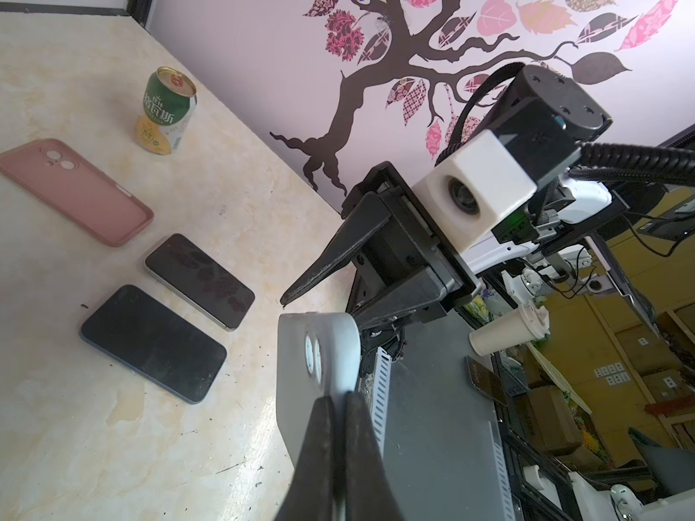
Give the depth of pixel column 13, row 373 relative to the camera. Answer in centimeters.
About 24.7 centimeters from the camera.
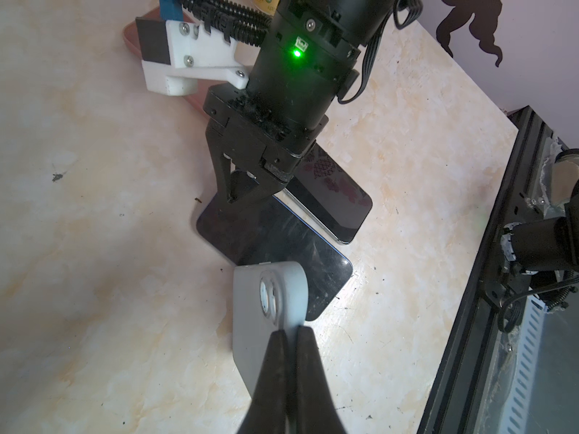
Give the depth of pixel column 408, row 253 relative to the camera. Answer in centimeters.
About 31.1 centimeters from the camera.
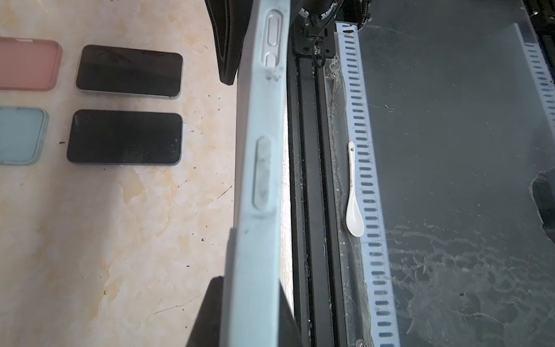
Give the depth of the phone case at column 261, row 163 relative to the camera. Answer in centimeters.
About 7.2 centimeters from the camera.
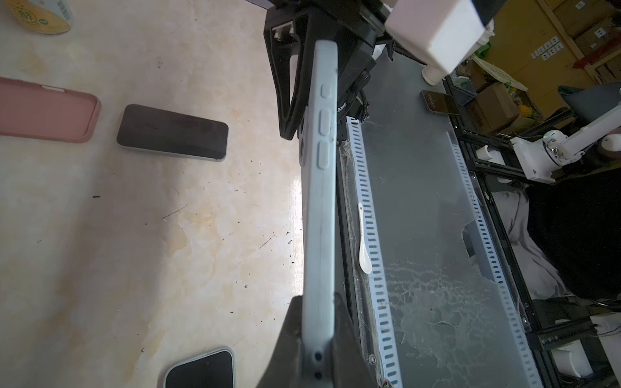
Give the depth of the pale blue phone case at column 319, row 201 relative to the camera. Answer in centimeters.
About 8.1 centimeters from the camera.
